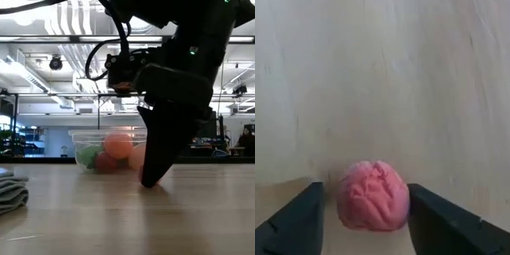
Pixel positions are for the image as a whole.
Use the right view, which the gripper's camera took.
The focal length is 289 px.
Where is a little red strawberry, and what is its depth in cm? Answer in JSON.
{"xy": [371, 195], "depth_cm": 8.6}
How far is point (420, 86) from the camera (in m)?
0.11
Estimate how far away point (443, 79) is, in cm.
11.1
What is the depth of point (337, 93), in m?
0.11
